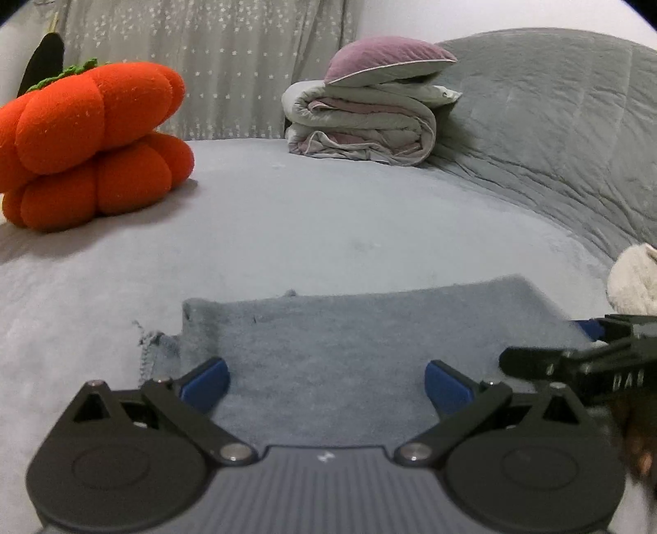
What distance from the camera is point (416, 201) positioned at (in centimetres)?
51.9

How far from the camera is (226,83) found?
168.5cm

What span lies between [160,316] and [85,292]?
0.08 meters

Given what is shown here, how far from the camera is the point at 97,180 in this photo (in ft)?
0.99

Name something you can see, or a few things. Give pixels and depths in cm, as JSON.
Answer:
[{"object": "folded grey-blue fleece cloth", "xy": [370, 349], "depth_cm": 17.6}, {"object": "pale grey bed", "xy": [329, 214], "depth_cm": 40.3}, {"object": "mauve pillow", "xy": [386, 58], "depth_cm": 67.1}, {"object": "orange plush pumpkin cushion", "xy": [90, 144], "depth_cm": 25.7}]

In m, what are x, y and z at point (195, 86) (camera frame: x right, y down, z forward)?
(-0.868, -1.357, 1.605)

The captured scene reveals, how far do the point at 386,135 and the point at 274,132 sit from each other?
138.8 cm

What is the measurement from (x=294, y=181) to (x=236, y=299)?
395 mm

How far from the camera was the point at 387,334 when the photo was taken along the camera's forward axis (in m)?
0.19

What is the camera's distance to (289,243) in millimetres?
310

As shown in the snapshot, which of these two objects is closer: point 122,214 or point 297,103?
point 122,214

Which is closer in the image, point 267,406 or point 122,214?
point 267,406

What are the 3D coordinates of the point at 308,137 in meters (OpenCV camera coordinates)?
(-0.052, -0.461, 0.858)

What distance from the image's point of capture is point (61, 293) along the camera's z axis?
0.19 metres

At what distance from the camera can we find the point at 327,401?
0.14 meters

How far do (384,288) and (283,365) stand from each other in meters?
0.12

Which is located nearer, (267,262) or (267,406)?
(267,406)

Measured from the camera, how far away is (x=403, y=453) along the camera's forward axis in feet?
0.20
